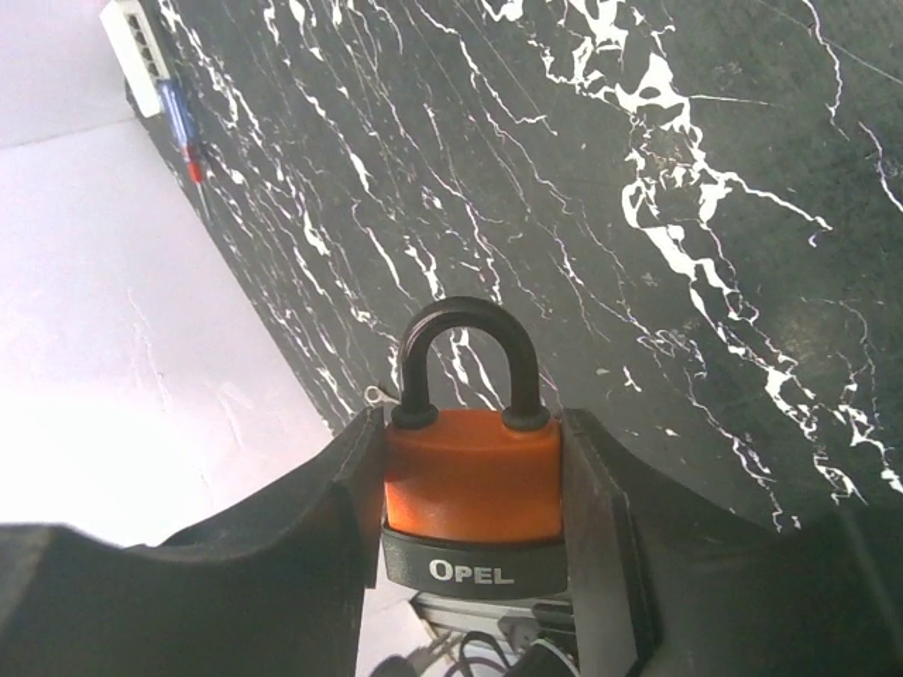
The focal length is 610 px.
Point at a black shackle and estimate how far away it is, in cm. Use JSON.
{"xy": [459, 310], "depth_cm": 14.3}
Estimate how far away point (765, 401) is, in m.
0.274
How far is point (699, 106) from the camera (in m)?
0.237
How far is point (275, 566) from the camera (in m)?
0.064
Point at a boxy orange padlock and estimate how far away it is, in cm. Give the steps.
Position in the image: (471, 529)
Endpoints: (474, 298), (474, 598)
Size in pixels = 598 − 298 = 300 px
True size ≈ 7.2 cm
Distance from the camera = focal length × true size ÷ size in pixels = 610 × 7.2 ÷ 300 = 14.6 cm
